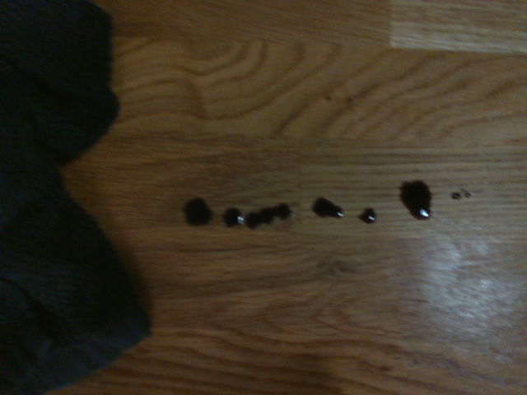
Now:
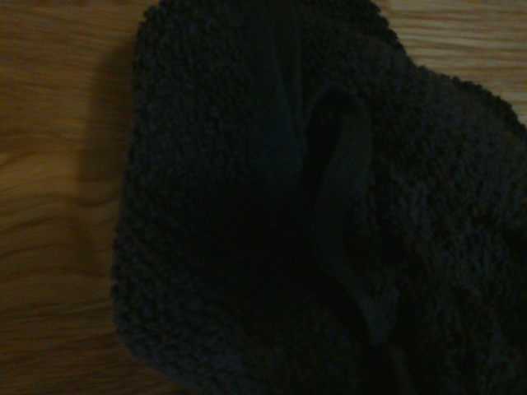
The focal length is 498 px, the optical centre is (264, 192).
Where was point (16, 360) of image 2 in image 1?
[149, 168]
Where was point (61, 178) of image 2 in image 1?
[189, 59]
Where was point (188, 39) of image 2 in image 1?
out of view
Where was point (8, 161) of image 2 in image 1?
[158, 45]
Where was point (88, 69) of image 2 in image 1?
out of view
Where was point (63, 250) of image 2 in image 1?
[186, 104]
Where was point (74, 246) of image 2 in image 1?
[192, 102]
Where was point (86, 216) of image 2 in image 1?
[202, 84]
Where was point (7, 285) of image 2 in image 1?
[149, 121]
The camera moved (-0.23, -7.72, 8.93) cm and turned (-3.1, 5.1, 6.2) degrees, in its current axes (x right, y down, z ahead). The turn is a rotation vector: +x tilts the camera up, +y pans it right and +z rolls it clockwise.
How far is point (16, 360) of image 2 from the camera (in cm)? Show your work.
In image 1: (149, 168)
Lens distortion: small
Without the rotation = (149, 168) rotated by (3.1, -5.1, -6.2) degrees = (97, 155)
Disparity in y = 155 - 360 = -205 px
Pixels from centre = 155 - 192 = -37 px
Depth = (focal length * move down - pixels from centre * move ahead) / disparity = (498 * (-7.72) - (-37) * 8.93) / (-205) = (-3844.56 - (-330.41)) / (-205) = -3514.15 / (-205) = 17.1 cm
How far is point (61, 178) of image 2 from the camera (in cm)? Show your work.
In image 1: (189, 59)
Lens distortion: small
Without the rotation = (189, 59) rotated by (3.1, -5.1, -6.2) degrees = (125, 39)
Disparity in y = 39 - 178 = -139 px
Pixels from centre = 39 - 192 = -153 px
Depth = (focal length * move down - pixels from centre * move ahead) / disparity = (498 * (-7.72) - (-153) * 8.93) / (-139) = (-3844.56 - (-1366.29)) / (-139) = -2478.27 / (-139) = 17.8 cm
